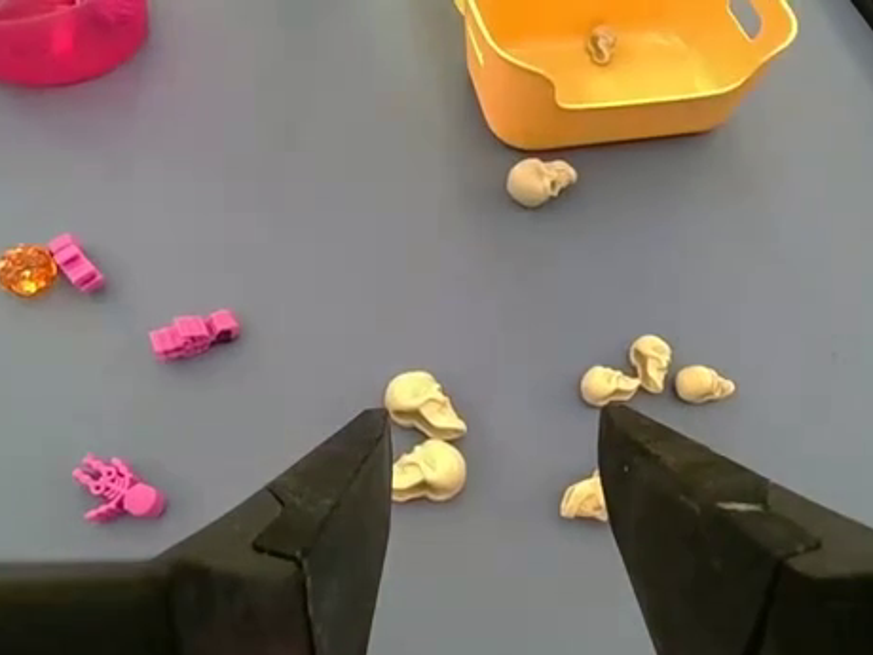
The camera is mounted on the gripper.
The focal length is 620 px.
Q1. Suppose the image is cut in two down the middle and only the left piece is saved. Is the pink skeleton trinket seen at <114, 483> in the saved piece?
1) yes
2) no
A1. 1

Q2. Would the pink bowl seen at <38, 40> be on the right or left hand side of a person facing the camera head-on?
1) right
2) left
A2. 1

